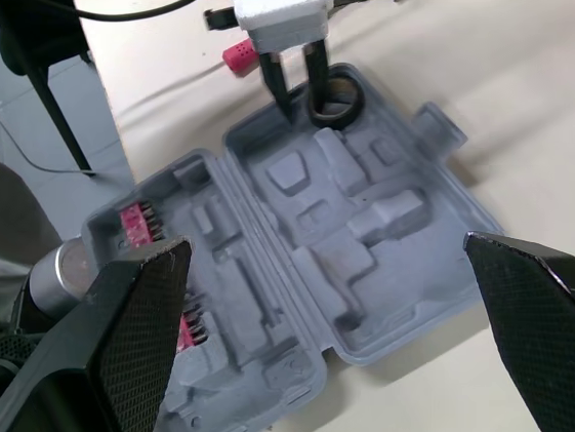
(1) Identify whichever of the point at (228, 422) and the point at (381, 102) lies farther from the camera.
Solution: The point at (381, 102).
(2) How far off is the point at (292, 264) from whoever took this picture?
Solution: 0.262 m.
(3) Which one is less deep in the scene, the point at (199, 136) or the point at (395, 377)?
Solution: The point at (395, 377).
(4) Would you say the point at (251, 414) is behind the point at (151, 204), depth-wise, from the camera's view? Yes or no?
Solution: No.
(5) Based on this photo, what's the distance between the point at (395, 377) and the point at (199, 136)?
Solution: 0.244 m.
